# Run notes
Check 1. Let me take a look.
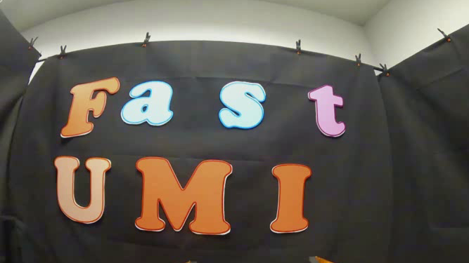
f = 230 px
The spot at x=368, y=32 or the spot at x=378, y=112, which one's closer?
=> the spot at x=378, y=112
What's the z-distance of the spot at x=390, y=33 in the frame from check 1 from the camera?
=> 1.62 m
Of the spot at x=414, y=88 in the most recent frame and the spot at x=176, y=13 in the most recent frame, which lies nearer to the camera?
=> the spot at x=414, y=88 in the most recent frame
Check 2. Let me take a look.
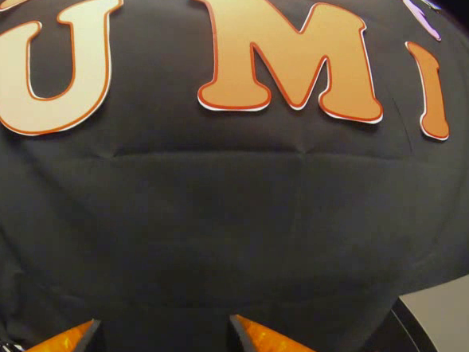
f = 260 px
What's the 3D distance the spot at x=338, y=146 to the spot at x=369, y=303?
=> 0.47 m
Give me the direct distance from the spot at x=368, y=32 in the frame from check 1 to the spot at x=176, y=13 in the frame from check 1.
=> 1.99 m
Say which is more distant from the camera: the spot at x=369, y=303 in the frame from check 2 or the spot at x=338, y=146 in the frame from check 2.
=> the spot at x=369, y=303 in the frame from check 2
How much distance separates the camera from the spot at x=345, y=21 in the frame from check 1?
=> 2.05 m
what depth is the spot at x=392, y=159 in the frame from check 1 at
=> 0.98 m
